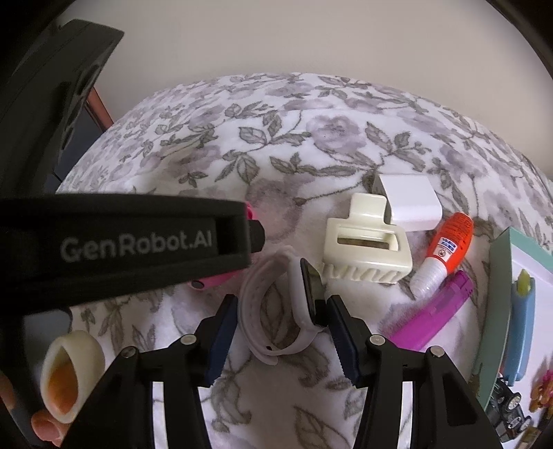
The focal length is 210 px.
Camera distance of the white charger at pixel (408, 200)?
About 12.1 centimeters
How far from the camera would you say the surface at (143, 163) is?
About 24.8 centimeters
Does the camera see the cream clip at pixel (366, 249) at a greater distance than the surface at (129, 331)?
No
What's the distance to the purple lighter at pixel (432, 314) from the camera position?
About 10.0 centimeters
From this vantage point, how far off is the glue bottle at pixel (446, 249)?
About 10.7 centimeters
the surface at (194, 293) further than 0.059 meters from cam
Yes
